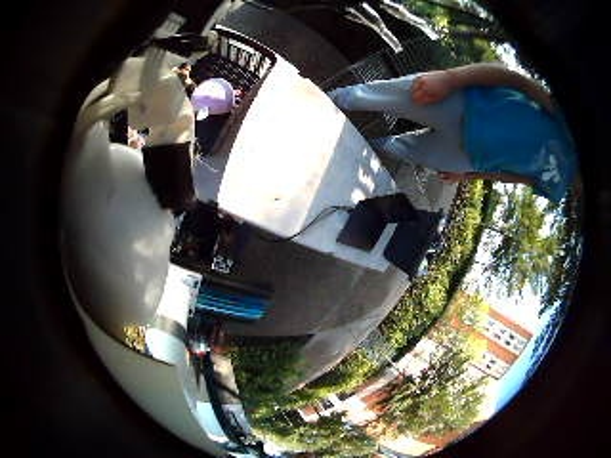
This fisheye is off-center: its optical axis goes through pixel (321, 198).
Input: Which is the closer of the two, pixel x=361, y=285 or pixel x=251, y=157?
Output: pixel x=251, y=157
Input: Checking: how far is pixel x=361, y=231 from my camera right now? Measure in centimeters. Just the number.
Output: 80.0
Input: Which is closer to where the photo was taken from, pixel x=348, y=323 or pixel x=400, y=331?
Output: pixel x=348, y=323
